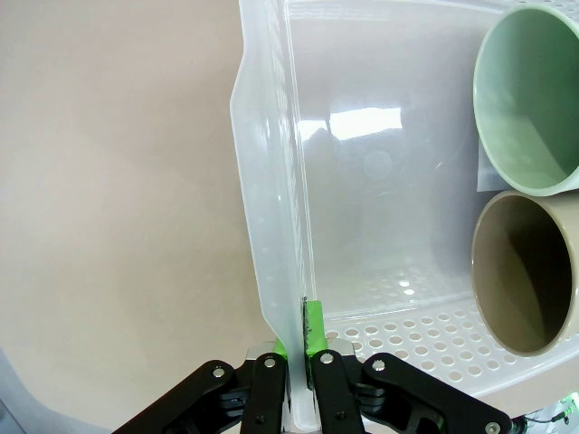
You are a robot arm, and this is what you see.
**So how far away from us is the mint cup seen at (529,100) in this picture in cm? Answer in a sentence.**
That's 13.9 centimetres.

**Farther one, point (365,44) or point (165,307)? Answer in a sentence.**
Point (165,307) is further away.

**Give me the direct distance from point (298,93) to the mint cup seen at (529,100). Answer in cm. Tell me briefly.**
About 13.3 centimetres apart.

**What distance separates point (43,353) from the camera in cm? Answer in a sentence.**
That's 28.7 centimetres.

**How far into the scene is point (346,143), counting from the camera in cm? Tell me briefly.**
Around 18.1 centimetres.

